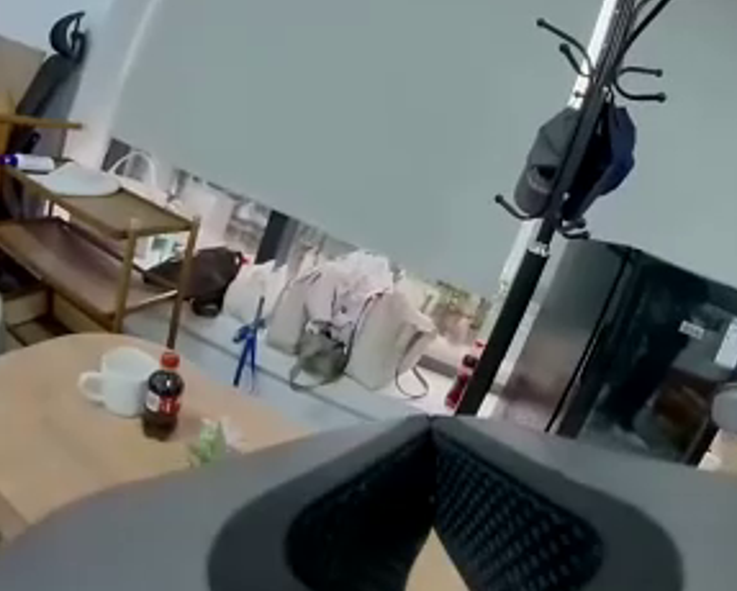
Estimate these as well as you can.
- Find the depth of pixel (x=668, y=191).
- 1.059 metres from the camera.
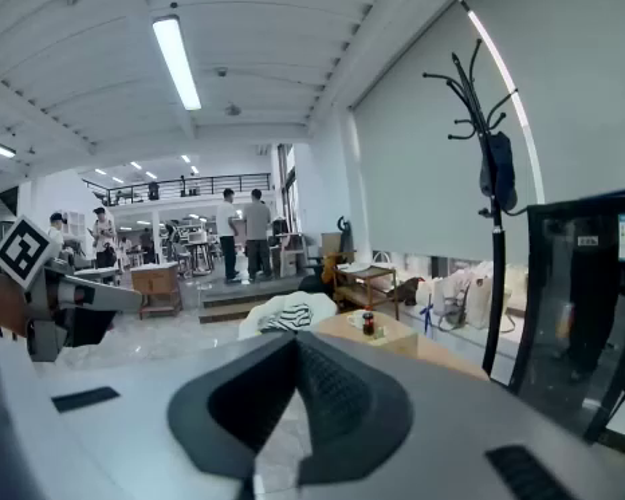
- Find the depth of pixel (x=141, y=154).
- 2.426 metres from the camera.
